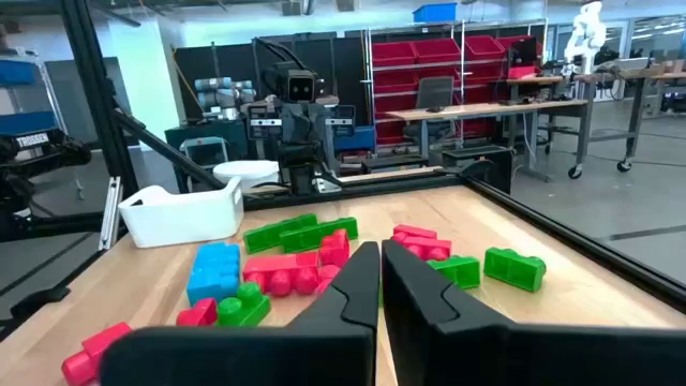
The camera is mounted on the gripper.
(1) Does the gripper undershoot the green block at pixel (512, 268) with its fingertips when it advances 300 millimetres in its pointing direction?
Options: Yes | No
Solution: No
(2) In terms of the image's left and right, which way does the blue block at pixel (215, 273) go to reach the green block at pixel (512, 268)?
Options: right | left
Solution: right
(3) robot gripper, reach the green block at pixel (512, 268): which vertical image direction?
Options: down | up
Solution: down
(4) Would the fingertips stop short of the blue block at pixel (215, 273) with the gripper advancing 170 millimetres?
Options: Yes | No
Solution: Yes
